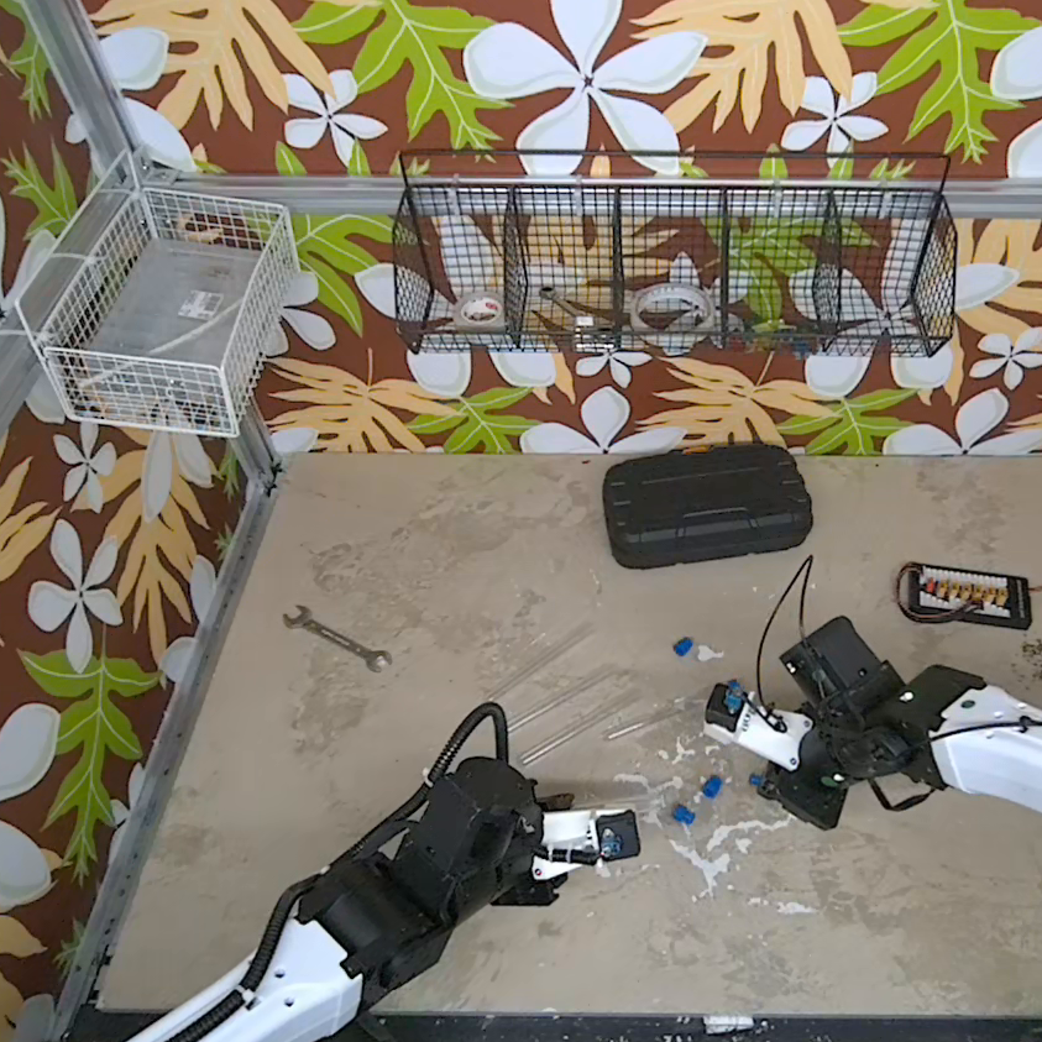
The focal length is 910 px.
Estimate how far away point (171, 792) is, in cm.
95.8
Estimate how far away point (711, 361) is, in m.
1.142
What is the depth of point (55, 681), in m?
0.830
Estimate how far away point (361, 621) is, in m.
1.073
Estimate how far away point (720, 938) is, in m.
0.846
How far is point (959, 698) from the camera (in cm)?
63.4
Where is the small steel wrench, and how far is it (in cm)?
(302, 617), 107.6 cm
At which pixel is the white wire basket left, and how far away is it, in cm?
(160, 303), 87.0 cm
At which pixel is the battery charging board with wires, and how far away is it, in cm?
(928, 590), 107.9 cm
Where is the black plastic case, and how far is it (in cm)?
(691, 503), 110.2 cm
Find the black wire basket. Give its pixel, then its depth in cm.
(561, 254), 101.8 cm
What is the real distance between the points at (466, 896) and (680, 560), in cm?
55.5
